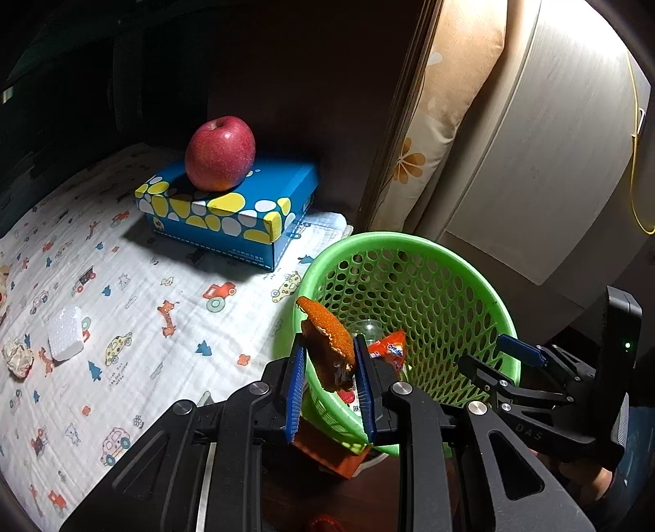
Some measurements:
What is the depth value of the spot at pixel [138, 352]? 21.2 cm, roughly.
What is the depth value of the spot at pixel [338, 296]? 34.6 cm, roughly.
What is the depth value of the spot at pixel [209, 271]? 29.5 cm, roughly.
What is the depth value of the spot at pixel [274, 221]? 24.7 cm, roughly.
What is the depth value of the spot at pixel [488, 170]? 43.2 cm, roughly.
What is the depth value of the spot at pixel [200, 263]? 30.3 cm, roughly.
